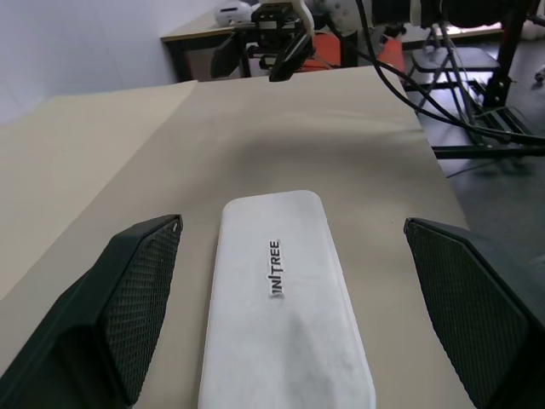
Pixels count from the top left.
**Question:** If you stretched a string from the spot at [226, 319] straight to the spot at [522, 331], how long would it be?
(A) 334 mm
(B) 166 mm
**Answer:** B

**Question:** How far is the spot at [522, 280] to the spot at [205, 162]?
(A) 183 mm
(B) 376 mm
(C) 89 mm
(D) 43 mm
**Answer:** B

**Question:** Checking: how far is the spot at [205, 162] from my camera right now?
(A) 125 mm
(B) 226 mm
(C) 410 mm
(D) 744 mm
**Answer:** C

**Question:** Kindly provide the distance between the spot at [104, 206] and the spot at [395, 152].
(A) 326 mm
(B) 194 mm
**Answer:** A

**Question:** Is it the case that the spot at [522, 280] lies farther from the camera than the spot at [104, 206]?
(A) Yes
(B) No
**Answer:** B

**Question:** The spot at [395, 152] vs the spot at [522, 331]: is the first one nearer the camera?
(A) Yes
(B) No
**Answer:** B

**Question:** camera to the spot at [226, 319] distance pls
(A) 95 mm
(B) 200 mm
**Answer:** B

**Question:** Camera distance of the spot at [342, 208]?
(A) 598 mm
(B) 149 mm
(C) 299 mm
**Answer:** C

